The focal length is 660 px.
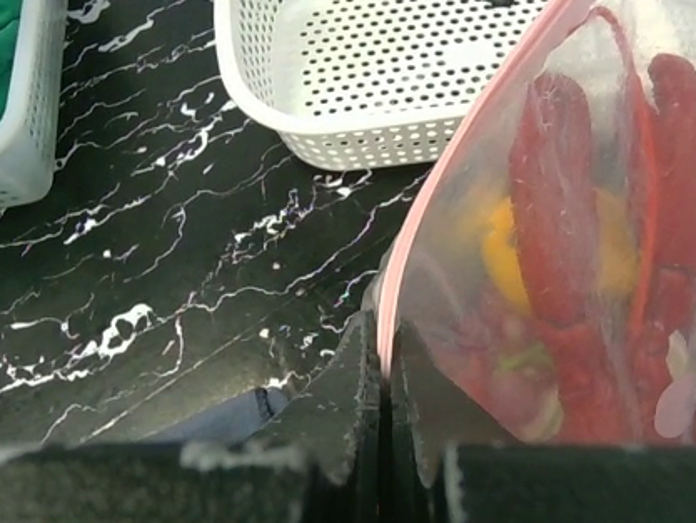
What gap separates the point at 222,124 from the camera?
1.710 ft

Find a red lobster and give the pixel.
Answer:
(554,213)

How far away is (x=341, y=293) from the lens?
44.6cm

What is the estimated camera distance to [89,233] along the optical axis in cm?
49.3

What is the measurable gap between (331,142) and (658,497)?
1.336 feet

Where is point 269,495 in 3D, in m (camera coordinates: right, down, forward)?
(-0.004, 0.012, 0.035)

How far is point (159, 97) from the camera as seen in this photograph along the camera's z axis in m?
0.54

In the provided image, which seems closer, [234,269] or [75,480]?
[75,480]

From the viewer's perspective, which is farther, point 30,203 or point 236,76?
point 30,203

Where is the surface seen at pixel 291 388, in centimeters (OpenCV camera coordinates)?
(-3.5, 8.1, 42.1)

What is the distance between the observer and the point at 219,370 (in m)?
0.43

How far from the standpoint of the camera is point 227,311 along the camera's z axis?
17.73 inches

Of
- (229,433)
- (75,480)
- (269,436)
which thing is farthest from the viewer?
(229,433)

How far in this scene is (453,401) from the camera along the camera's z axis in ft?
0.31

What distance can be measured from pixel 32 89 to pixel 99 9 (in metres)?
0.20

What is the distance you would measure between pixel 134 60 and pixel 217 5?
14.1 cm

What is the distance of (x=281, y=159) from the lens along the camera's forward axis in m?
0.50

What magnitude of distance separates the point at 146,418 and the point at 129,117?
0.812ft
